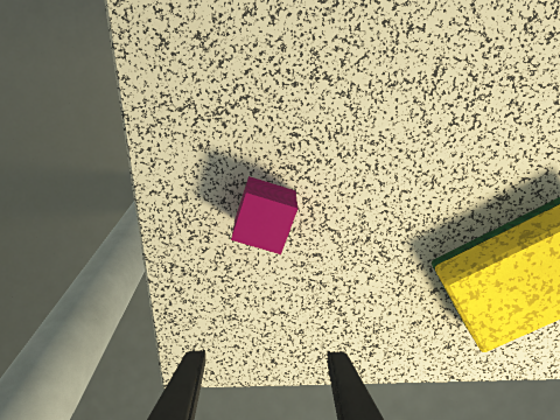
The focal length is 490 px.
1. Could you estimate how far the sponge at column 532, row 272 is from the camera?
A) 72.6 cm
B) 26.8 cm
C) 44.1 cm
B
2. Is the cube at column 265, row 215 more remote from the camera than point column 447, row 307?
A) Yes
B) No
B
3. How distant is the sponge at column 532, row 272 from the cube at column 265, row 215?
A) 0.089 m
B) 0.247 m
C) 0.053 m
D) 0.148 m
D
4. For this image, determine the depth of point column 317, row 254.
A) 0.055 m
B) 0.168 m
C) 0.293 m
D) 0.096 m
C
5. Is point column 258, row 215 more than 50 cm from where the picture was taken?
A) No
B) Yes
A
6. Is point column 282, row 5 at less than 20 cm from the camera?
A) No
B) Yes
A
